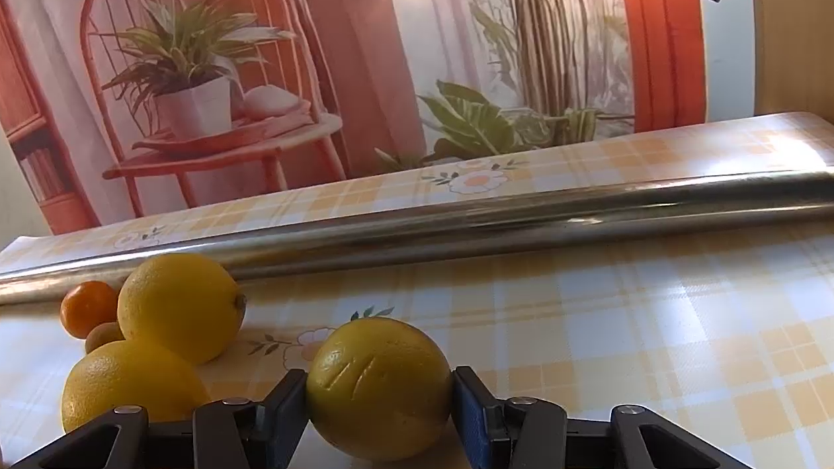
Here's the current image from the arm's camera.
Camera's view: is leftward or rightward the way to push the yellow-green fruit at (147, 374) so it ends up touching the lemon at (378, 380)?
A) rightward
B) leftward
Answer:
A
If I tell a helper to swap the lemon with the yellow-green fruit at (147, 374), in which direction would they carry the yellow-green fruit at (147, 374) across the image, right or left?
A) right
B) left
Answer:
A
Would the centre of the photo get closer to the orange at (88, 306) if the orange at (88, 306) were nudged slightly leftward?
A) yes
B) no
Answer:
B
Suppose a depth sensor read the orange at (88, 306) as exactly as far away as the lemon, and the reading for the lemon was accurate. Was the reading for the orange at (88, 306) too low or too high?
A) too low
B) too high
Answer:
A
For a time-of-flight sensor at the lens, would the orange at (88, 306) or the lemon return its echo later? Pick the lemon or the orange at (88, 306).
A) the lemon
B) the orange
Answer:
B
